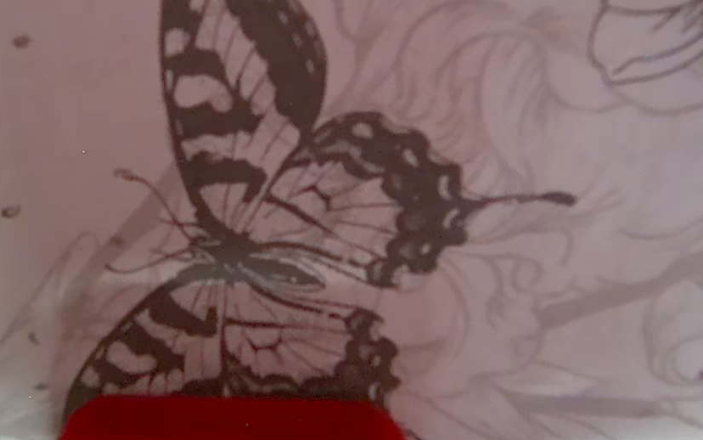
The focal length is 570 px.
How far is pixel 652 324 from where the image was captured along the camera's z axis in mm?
102

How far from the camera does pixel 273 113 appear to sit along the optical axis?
0.267 ft

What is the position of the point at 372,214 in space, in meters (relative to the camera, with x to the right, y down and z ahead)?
(0.002, -0.001, 0.089)

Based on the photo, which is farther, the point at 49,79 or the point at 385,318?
the point at 385,318

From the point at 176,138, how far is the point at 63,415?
0.052 meters

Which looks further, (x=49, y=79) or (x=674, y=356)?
(x=674, y=356)

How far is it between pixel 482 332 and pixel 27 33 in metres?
0.081

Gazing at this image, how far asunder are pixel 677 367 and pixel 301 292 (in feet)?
0.200

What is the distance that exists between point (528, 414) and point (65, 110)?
8.8 cm

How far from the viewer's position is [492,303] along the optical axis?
9.7 cm

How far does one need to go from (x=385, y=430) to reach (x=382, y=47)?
0.055 m

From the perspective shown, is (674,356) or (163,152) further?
(674,356)

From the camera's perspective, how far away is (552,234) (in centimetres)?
9.4

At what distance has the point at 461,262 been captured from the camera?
0.094m

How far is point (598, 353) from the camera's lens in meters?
0.103

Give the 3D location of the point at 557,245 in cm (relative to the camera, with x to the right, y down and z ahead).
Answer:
(2.9, 0.3, 9.5)

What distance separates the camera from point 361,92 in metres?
0.082

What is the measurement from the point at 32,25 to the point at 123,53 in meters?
0.013

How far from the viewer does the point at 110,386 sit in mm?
94

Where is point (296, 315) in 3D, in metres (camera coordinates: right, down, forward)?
(-0.010, 0.014, 0.093)

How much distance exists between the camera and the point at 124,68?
0.076 m
